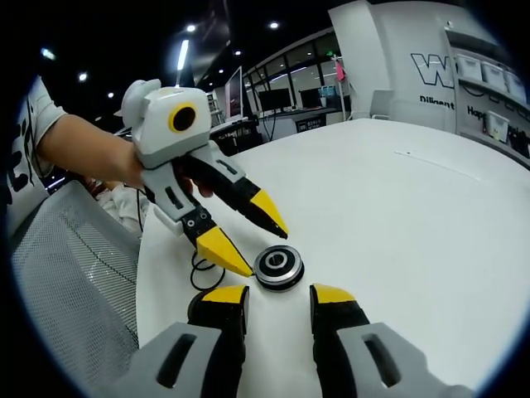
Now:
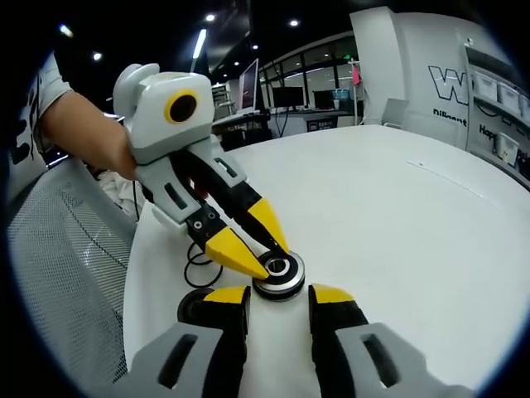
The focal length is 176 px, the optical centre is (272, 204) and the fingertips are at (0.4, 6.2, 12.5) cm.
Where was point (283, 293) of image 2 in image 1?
[282, 284]
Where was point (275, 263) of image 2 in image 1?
[274, 257]
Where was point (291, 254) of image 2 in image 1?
[288, 248]
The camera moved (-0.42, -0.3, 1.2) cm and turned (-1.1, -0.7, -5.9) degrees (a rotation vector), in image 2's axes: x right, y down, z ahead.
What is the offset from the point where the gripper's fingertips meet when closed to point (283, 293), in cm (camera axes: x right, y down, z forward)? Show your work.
In image 1: (282, 284)
Lens distortion: too large to triangulate
Estimated depth ≈ 11.7 cm
Right of the camera ≈ 0.8 cm
Down from the camera ≈ 6.6 cm
From the fingertips = (right, down, depth) − fingertips = (0.8, 6.6, 11.7) − (0.4, 6.2, 12.5) = (0.4, 0.4, -0.8) cm
Between the fingers? yes
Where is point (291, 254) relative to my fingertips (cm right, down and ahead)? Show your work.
In image 1: (288, 248)
Lens distortion: small
Without the rotation = (288, 248) rotated by (1.1, 0.7, 5.9) degrees = (286, 246)
Shift in y = 246 − 254 = -8 px, too small to triangulate
Estimated depth ≈ 13.7 cm
Right of the camera ≈ 1.6 cm
Down from the camera ≈ 4.0 cm
From the fingertips = (right, down, depth) − fingertips = (1.6, 4.0, 13.7) − (0.4, 6.2, 12.5) = (1.2, -2.2, 1.2) cm
Between the fingers? no
